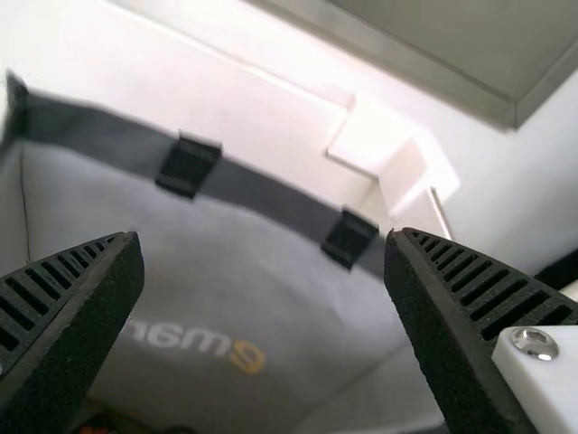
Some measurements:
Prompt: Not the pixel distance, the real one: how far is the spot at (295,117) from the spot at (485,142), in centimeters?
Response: It's about 36.9 centimeters.

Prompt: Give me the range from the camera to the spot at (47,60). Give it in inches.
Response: About 13.8 inches.

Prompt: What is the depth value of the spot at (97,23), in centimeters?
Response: Roughly 32.3 centimeters from the viewpoint.

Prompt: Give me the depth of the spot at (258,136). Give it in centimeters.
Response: It's about 39.3 centimeters away.

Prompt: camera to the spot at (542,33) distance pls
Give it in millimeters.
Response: 463 millimeters, roughly.

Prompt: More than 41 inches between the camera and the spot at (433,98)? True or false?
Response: false

